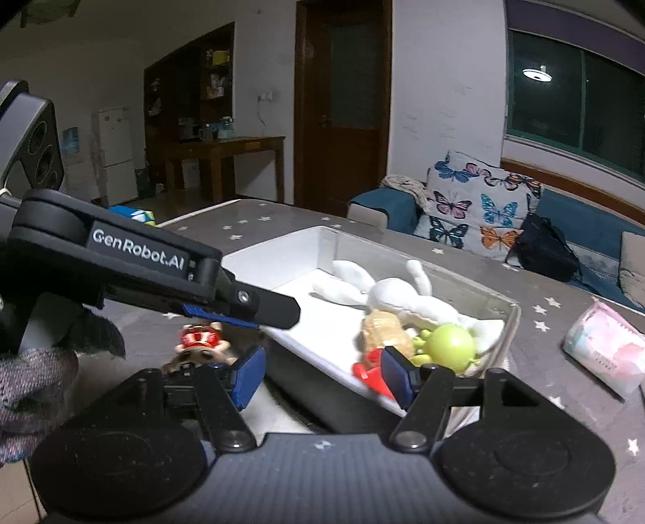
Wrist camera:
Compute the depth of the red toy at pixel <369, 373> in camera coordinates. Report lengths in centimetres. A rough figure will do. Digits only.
21
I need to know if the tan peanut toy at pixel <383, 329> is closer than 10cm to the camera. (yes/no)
no
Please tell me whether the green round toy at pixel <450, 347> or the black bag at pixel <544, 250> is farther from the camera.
black bag
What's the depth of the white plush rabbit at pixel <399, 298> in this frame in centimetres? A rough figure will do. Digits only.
31
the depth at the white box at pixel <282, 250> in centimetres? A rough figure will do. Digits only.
39
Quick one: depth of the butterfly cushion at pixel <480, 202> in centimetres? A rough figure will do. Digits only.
138
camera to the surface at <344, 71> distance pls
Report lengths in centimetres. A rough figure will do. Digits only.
205
